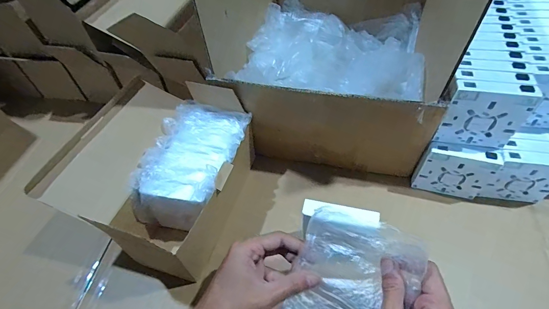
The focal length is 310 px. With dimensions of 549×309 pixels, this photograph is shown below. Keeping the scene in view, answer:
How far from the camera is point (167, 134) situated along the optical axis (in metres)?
0.412

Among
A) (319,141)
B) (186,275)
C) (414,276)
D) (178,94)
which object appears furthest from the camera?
(178,94)

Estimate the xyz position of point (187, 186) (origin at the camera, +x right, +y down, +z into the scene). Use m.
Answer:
(-0.106, 0.039, 0.372)

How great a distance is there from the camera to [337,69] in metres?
0.503

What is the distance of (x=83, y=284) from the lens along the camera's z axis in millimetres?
392

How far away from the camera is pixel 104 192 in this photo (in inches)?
16.43

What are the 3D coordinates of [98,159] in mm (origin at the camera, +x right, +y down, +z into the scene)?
(-228, 6, 394)

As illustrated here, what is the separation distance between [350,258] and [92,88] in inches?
23.02

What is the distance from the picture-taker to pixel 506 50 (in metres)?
0.384

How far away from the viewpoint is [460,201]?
0.445 meters

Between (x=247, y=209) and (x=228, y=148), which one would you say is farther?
(x=247, y=209)

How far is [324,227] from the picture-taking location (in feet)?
1.062

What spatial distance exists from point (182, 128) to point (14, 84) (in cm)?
45.5

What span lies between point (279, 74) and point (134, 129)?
22.6cm

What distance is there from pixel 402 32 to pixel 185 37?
1.328 ft

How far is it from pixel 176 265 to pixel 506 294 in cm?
39.9

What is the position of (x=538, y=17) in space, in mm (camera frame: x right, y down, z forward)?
(368, -191, 426)

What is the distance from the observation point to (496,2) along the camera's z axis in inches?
17.65

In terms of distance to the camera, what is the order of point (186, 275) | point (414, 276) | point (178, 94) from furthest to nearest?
point (178, 94) → point (186, 275) → point (414, 276)

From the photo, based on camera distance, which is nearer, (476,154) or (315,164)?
(476,154)

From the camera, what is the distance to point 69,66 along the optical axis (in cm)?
55.8

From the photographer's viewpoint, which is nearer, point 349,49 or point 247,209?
point 247,209

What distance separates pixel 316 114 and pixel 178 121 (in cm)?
19.1
